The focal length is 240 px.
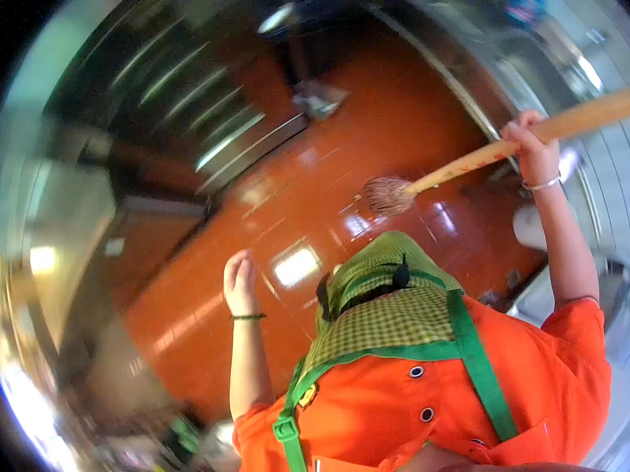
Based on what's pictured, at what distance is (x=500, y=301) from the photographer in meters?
1.12

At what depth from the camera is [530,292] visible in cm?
92.5

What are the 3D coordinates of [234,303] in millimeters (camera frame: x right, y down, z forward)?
(-139, 112, 383)

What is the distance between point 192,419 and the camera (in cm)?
139.0

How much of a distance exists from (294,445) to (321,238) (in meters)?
1.53

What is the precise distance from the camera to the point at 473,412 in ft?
0.36

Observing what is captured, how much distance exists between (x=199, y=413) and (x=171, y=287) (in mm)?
1031

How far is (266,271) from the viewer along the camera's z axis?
4.549 feet

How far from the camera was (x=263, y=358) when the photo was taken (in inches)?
14.79

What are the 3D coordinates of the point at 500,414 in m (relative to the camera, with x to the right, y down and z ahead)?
(0.135, 0.136, 0.102)

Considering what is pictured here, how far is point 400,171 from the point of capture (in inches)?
68.70

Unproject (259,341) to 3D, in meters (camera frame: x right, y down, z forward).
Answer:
(-0.100, 0.179, 0.381)

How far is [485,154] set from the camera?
0.28 metres

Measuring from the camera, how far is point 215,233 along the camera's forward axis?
1349 millimetres
